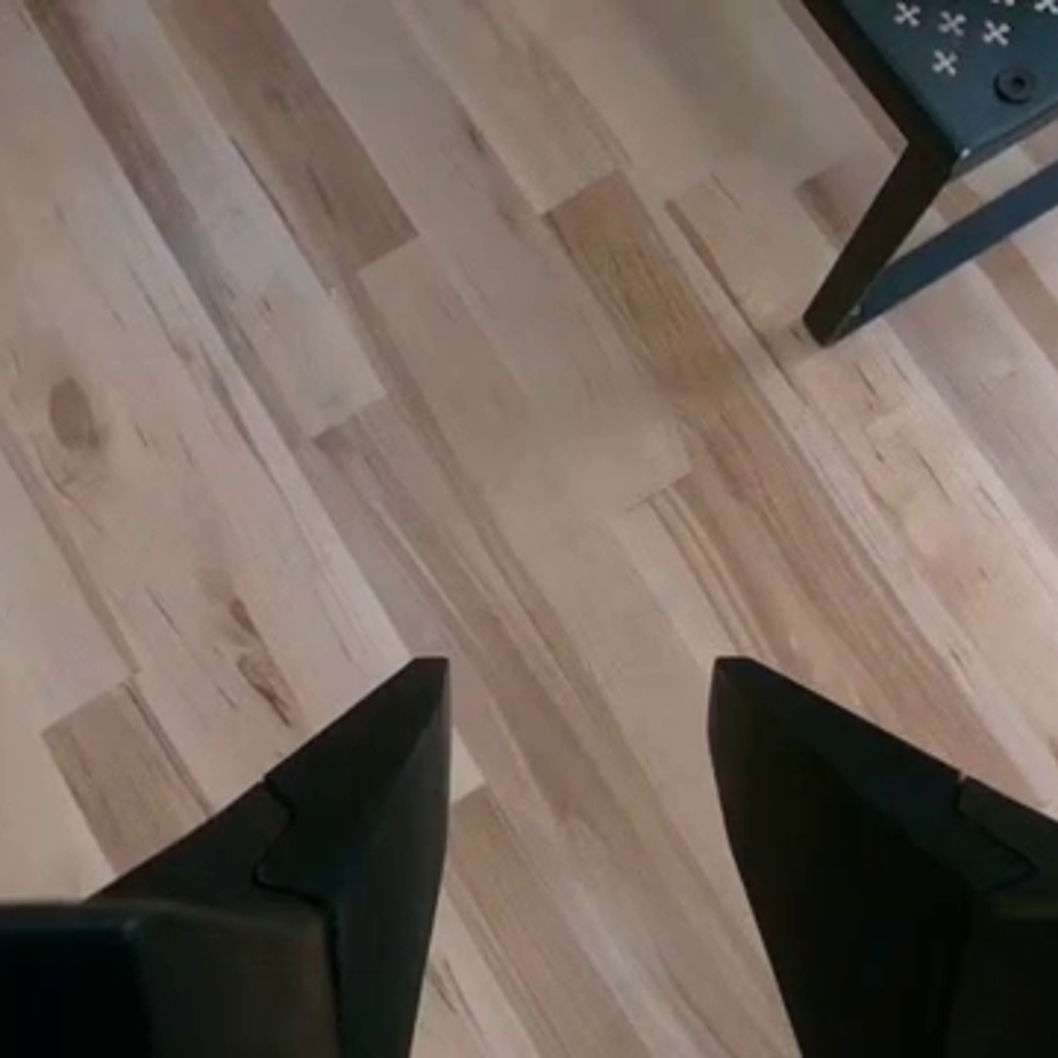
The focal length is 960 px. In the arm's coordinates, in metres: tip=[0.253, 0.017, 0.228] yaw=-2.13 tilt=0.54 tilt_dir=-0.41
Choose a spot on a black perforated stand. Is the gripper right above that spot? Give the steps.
Black perforated stand: pixel (977, 69)
Going straight down, the gripper lands at: (593, 697)
Error right in the picture ~ 0.098 m
Error up in the picture ~ 0.155 m
Picture right, in the arm's axes = (cos(yaw), sin(yaw)) = (cos(-2.13), sin(-2.13)) = (-0.531, -0.848)
Picture up, in the arm's axes = (-sin(yaw), cos(yaw)) = (0.848, -0.531)
Move = error right * picture right + error up * picture up = 0.098 * (-0.531, -0.848) + 0.155 * (0.848, -0.531) = (0.079, -0.165) m
Target = tip + move = (0.253, 0.017) + (0.079, -0.165) = (0.332, -0.148) m
Length of the move = sqrt(0.079**2 + (-0.165)**2) = 0.183 m
Lined up (within 0.02 m)? 0.183 >= 0.02, so no
